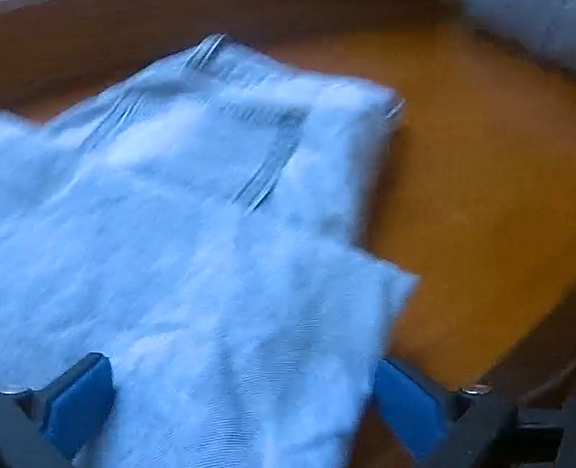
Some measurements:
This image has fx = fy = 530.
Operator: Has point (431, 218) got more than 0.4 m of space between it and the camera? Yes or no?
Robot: No.
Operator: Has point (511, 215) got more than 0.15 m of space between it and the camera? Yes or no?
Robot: Yes.
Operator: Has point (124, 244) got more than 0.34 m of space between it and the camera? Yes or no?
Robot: No.
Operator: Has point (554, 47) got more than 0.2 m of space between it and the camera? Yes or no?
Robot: Yes.
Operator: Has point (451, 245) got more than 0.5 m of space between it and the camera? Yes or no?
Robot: No.
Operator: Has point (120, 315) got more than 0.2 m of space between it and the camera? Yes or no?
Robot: No.
